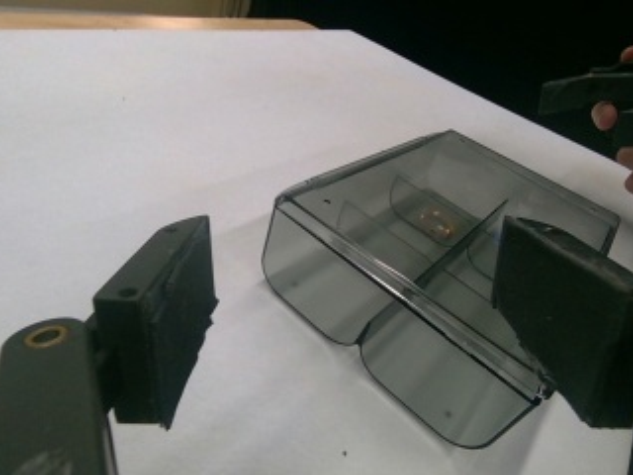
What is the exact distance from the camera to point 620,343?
69 mm

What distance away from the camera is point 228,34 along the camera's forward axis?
1.672 feet

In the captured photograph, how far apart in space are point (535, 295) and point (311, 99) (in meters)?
0.364

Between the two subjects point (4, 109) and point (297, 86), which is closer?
point (4, 109)

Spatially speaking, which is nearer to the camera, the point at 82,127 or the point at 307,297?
the point at 307,297

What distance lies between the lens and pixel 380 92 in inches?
19.81

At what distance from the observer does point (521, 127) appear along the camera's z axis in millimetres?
554

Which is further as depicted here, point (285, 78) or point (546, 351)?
point (285, 78)

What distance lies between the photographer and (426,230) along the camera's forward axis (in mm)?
288

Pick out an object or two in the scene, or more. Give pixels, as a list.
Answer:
- box [426, 258]

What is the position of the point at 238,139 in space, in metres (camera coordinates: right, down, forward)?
(-0.058, -0.072, 0.317)

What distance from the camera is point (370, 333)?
6.93 inches

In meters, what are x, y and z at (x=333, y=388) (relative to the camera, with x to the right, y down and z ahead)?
(0.007, 0.062, 0.176)

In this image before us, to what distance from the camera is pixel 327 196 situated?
209mm

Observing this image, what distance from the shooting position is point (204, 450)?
143mm

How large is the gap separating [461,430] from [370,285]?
65 mm

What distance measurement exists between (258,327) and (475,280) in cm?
13.9

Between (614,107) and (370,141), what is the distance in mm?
197
